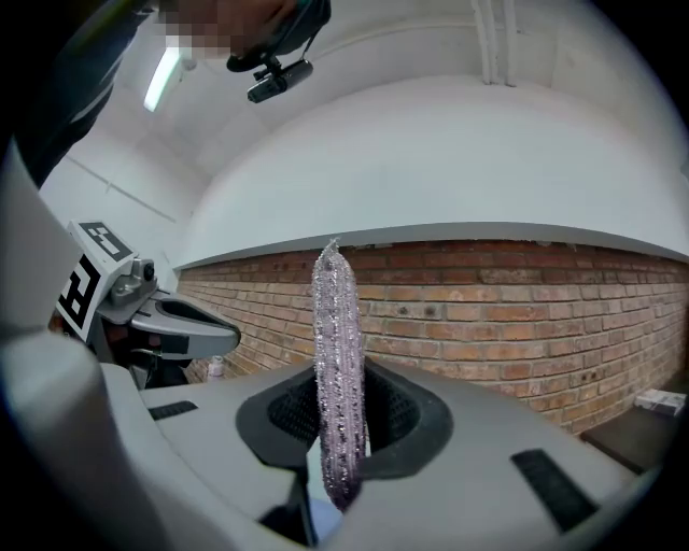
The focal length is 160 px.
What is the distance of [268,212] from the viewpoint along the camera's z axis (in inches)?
30.80

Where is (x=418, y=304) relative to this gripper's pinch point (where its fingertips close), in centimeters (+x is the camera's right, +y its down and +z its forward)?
(23.6, 3.4, 39.5)

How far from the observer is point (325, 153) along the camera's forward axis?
0.757 m

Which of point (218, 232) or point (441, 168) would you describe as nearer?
point (441, 168)

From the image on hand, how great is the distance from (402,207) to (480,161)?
34.9 centimetres

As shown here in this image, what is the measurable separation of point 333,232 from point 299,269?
290mm

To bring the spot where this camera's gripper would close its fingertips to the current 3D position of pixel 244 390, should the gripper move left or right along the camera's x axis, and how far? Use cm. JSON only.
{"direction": "left", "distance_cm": 3.4}

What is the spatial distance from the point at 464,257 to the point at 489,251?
0.095m

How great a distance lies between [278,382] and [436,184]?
23.81 inches

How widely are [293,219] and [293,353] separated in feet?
1.869

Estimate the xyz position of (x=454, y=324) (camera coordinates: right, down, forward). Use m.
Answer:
(0.326, 0.143, 0.435)

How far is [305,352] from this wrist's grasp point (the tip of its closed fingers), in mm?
572

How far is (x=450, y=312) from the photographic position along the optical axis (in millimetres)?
452

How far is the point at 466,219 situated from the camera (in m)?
0.380

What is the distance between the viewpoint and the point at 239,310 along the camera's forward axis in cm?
86.1

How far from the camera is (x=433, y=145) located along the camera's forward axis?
49.7 centimetres

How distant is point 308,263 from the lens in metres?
0.742

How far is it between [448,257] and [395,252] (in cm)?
18.7

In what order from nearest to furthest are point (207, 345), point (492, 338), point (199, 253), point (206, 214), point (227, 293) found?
1. point (207, 345)
2. point (492, 338)
3. point (227, 293)
4. point (199, 253)
5. point (206, 214)

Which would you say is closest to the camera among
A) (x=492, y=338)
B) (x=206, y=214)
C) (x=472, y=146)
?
(x=492, y=338)

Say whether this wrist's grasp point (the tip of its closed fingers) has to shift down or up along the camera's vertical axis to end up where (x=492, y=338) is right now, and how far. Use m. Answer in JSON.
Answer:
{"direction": "down", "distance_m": 0.128}

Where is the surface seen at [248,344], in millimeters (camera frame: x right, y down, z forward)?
(-517, 353, 743)

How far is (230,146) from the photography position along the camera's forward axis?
1.621 meters

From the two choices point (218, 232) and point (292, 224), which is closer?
point (292, 224)

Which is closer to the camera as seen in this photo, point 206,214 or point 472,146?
point 472,146

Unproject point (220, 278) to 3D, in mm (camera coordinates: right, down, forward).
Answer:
(-998, 7, 1097)

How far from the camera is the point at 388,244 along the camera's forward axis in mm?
609
